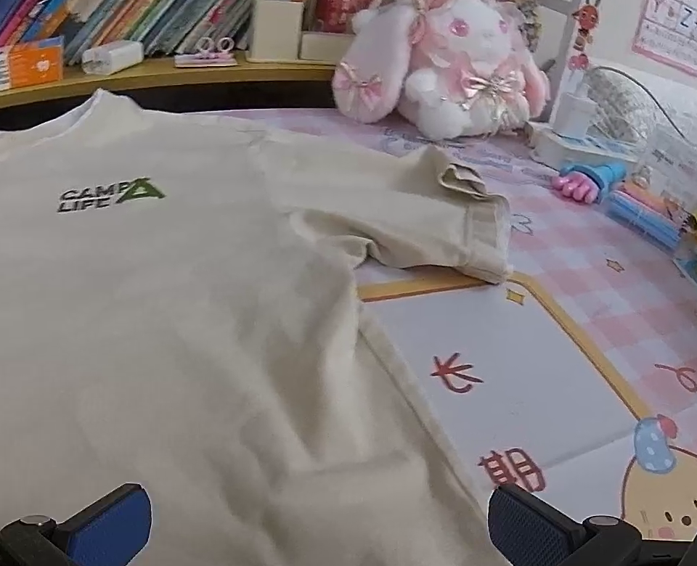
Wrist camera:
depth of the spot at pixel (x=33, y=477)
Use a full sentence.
The spot at pixel (x=33, y=477) has a depth from the camera of 18.1 cm.
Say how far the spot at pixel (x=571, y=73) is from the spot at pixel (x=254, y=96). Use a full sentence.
Taking depth into account, the spot at pixel (x=571, y=73) and the spot at pixel (x=254, y=96) are 40.8 cm apart.
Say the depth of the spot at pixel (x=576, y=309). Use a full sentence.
From where the picture was taken, the spot at pixel (x=576, y=309) is about 33.7 cm away.
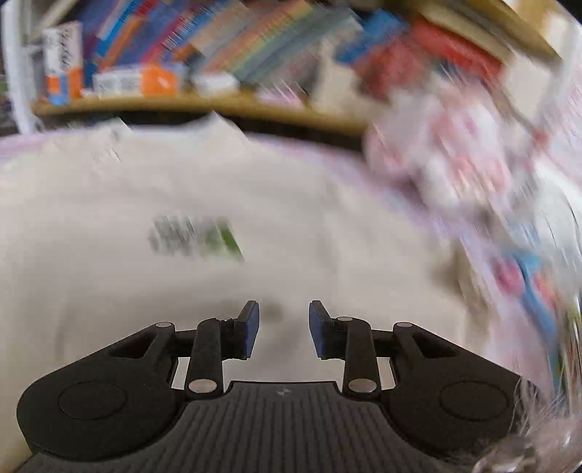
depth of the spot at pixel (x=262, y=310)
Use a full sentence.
The spot at pixel (x=262, y=310) has a depth from the camera of 20.2 cm.
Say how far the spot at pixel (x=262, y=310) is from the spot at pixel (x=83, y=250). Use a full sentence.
Taking depth into account, the spot at pixel (x=262, y=310) and the spot at pixel (x=83, y=250) are 17.6 cm apart.
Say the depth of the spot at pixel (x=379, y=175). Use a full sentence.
From where the picture was taken, the spot at pixel (x=379, y=175) is about 32.1 cm away.
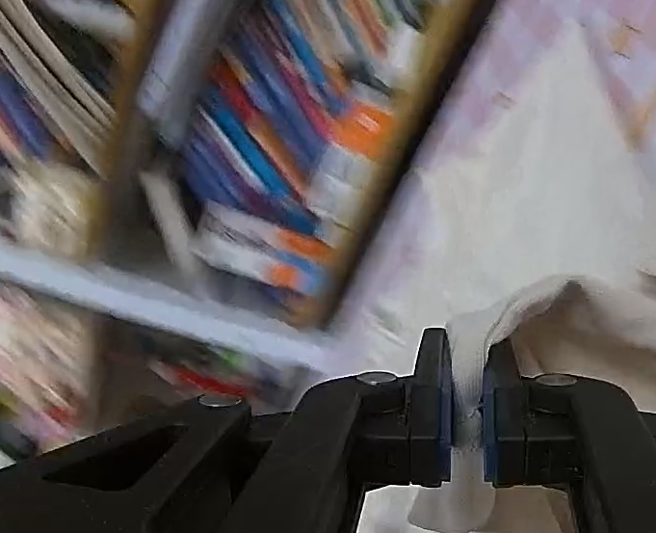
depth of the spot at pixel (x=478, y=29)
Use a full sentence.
The spot at pixel (x=478, y=29) has a depth from the camera of 65.9 cm.
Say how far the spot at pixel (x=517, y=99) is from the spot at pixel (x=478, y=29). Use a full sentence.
Taking depth into account, the spot at pixel (x=517, y=99) and the spot at pixel (x=478, y=29) are 19.1 cm apart.
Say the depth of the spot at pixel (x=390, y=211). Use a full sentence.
From where the picture was taken, the spot at pixel (x=390, y=211) is about 78.0 cm away.
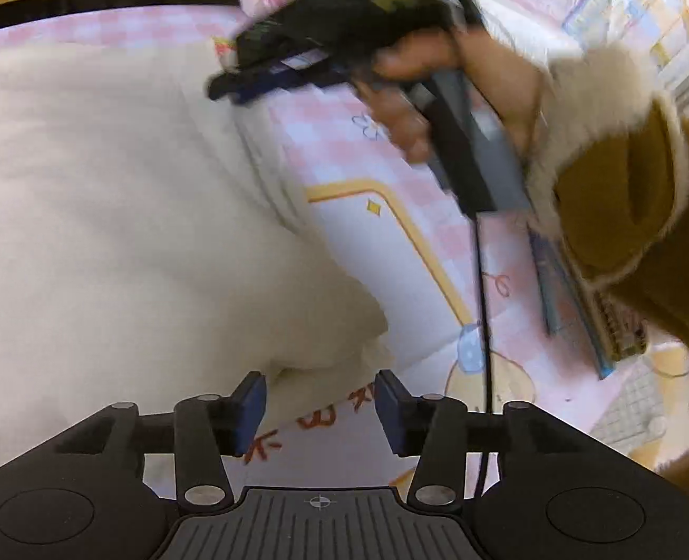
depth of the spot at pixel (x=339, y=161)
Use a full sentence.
The spot at pixel (x=339, y=161) has a depth from the camera of 31.0 cm.
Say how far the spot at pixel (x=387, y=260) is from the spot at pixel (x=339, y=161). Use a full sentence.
Taking depth into account, the spot at pixel (x=387, y=260) and the spot at pixel (x=339, y=161) are 9.4 cm apart.
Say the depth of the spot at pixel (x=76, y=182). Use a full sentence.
From where the picture was taken, the spot at pixel (x=76, y=182) is about 19.8 cm away.
